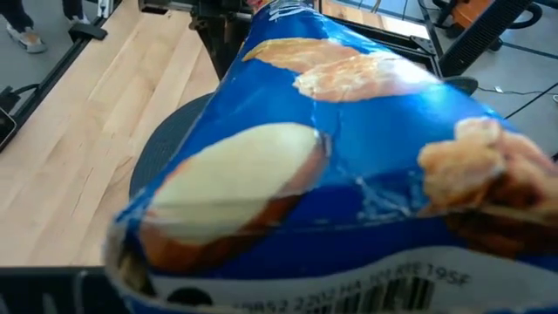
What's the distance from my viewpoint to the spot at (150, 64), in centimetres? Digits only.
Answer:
51.7
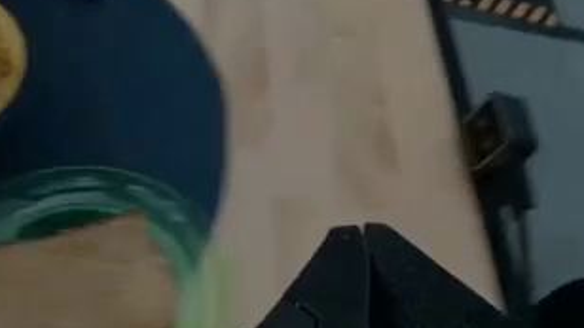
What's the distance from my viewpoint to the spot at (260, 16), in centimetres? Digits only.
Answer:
49.0
